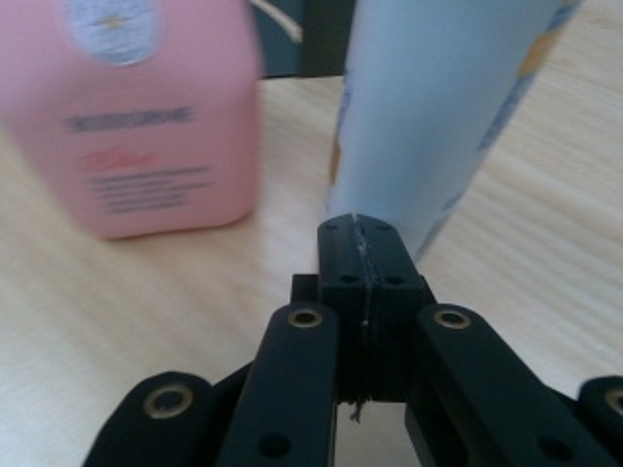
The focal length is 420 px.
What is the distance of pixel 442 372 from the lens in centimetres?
6.3

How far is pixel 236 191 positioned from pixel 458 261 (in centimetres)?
8.7

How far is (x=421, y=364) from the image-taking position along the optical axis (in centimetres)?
7.2

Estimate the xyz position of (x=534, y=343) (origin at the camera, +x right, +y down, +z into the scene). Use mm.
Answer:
(77, 38, 146)

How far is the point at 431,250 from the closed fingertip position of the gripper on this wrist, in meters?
0.064

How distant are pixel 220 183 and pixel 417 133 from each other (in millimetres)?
66

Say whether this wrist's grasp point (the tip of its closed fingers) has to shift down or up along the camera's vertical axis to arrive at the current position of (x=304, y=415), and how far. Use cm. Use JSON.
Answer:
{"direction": "down", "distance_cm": 1.7}

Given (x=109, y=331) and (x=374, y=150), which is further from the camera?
(x=109, y=331)

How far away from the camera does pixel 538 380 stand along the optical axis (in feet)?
0.192

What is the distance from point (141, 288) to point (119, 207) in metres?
0.030

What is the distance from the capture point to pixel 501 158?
7.67 inches

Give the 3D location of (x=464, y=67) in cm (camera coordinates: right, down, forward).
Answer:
(3.3, -3.6, 9.0)

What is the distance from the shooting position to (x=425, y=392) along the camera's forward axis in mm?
73

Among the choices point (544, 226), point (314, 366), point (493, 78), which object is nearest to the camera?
point (314, 366)

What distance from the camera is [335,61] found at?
217 mm

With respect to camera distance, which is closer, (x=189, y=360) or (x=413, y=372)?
(x=413, y=372)

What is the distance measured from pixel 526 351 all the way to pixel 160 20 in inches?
5.88

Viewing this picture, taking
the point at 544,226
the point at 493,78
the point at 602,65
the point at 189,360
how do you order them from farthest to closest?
the point at 602,65
the point at 544,226
the point at 189,360
the point at 493,78

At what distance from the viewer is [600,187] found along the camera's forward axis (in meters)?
0.190

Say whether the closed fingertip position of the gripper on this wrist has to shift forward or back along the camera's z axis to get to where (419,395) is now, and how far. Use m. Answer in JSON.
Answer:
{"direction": "back", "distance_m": 0.037}

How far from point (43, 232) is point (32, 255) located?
0.033ft

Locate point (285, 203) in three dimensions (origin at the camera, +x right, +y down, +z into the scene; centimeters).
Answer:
(-1.1, -1.2, 17.1)

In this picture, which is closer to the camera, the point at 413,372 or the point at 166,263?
the point at 413,372

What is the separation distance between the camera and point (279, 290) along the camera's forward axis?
150mm

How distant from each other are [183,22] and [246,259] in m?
0.082

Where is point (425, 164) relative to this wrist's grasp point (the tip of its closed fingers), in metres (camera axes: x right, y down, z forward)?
(0.022, -0.025, 0.001)

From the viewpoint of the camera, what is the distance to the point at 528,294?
0.157m
